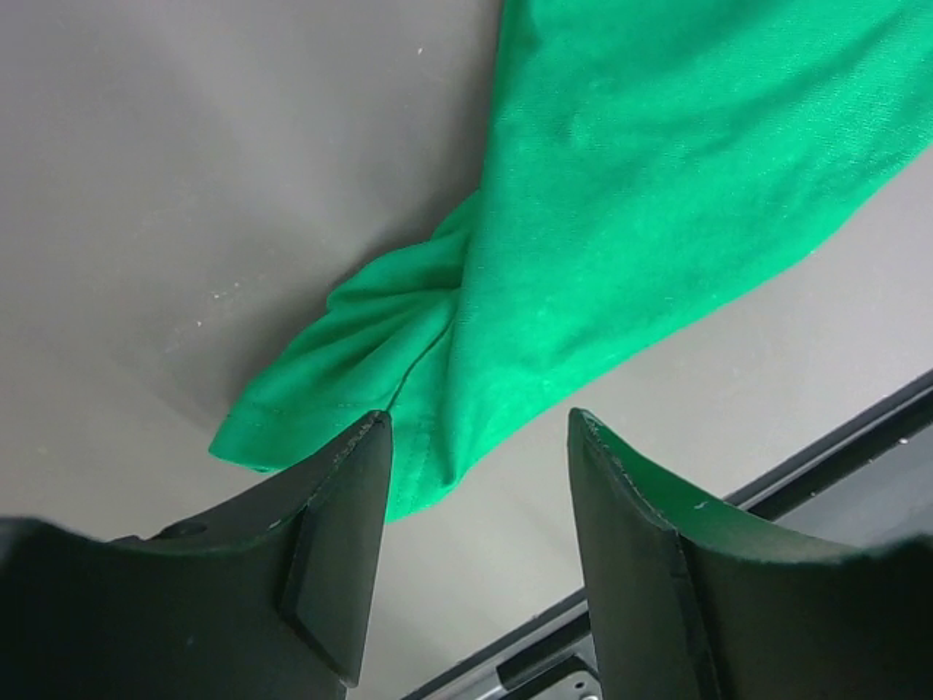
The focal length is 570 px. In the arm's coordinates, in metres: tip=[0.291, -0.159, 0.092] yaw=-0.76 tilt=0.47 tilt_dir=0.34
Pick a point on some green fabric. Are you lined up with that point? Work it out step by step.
Green fabric: pixel (681, 145)
Where the gripper would land: (446, 347)
Offset right in the picture ≈ 0.078 m
Offset up in the picture ≈ 0.062 m
Picture right, in the arm's axes = (cos(yaw), sin(yaw)) = (cos(-0.76), sin(-0.76)) = (0.725, -0.689)
Picture up, in the arm's axes = (-sin(yaw), cos(yaw)) = (0.689, 0.725)
Move = offset right * picture right + offset up * picture up = 0.078 * (0.725, -0.689) + 0.062 * (0.689, 0.725) = (0.099, -0.009) m
Goal = tip + move = (0.291, -0.159) + (0.099, -0.009) = (0.390, -0.168) m
Length of the move = sqrt(0.099^2 + (-0.009)^2) = 0.099 m
Lined up (within 0.02 m)? 0.099 >= 0.02, so no
